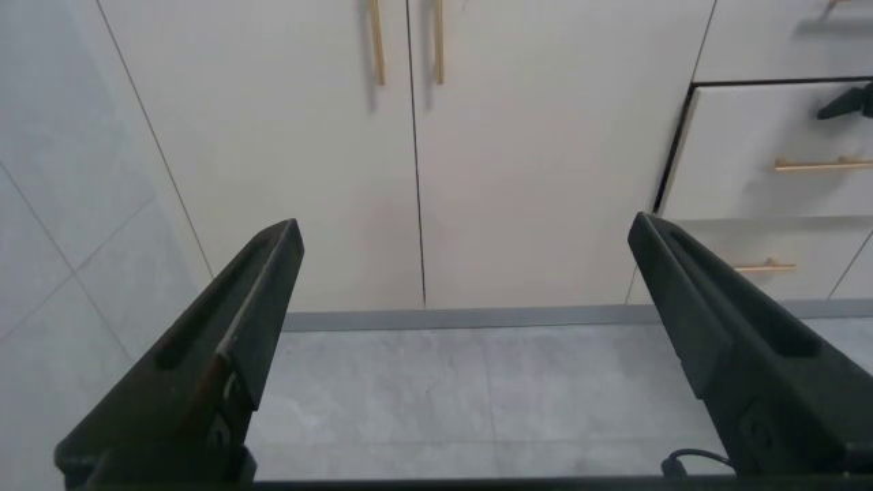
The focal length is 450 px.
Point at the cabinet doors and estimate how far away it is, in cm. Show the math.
Location: (408, 137)
Opposite edges: (165, 160), (413, 145)
Span in pixels = √((413 - 165)² + (160 - 145)²) = 248 px
True span ≈ 39.9 cm
Depth = focal length · true span / span in pixels = 450 · 39.9 / 248 = 72.4 cm
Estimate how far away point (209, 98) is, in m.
0.655
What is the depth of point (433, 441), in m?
0.821
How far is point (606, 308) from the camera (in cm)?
99.4
